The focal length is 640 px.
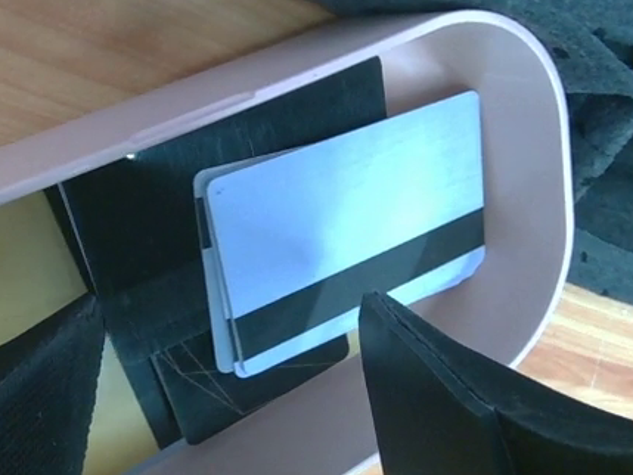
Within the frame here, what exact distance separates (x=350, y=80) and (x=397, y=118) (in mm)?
18

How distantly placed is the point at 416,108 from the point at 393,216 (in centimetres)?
3.0

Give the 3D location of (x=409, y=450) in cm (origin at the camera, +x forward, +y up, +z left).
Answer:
(11.0, -3.6, -1.5)

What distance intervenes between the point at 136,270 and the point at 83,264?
0.012 meters

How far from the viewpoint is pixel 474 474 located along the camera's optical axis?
83mm

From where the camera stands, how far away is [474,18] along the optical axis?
142mm

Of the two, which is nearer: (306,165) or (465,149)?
(306,165)

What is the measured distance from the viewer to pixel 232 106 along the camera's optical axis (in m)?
0.116

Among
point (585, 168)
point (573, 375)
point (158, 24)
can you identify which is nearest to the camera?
point (158, 24)

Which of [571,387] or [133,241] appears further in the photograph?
[571,387]

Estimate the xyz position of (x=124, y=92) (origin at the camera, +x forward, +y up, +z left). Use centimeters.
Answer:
(14.7, 3.5, 4.6)

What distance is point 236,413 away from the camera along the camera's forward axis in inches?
6.58

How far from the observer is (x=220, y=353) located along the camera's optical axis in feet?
0.523

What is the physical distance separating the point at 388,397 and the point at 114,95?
9.1cm

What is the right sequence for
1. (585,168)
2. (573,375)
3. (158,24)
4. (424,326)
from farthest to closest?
(573,375) > (585,168) > (158,24) > (424,326)

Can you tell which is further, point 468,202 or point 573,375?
point 573,375

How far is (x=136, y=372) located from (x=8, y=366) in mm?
63

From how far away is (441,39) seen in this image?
168mm

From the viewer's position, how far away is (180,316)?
15.1cm

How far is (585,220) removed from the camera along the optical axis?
0.253m

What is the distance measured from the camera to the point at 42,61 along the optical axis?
13.4cm

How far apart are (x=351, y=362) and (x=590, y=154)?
8.4 cm

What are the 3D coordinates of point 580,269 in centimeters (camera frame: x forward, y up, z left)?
(25.7, -1.2, -9.9)
